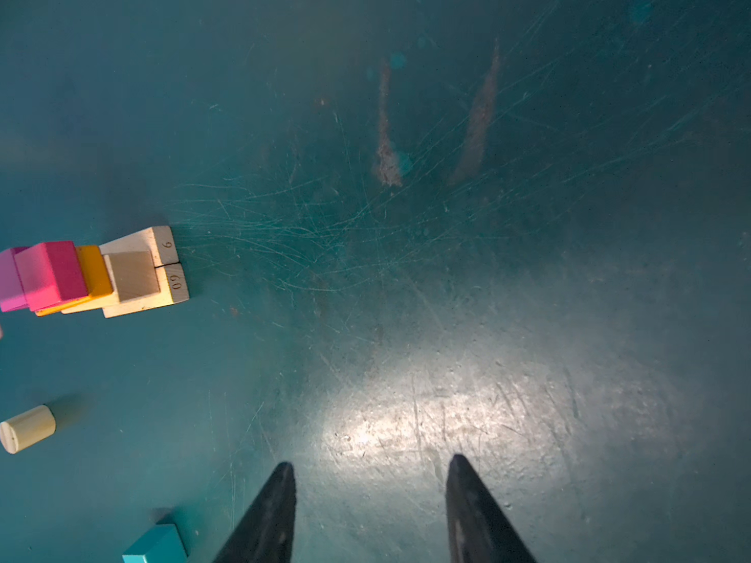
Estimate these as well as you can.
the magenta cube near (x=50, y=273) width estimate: 0.033 meters.
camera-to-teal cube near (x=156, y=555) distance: 0.275 meters.
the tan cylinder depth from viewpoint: 0.321 meters.
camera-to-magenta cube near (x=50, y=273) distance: 0.179 meters.
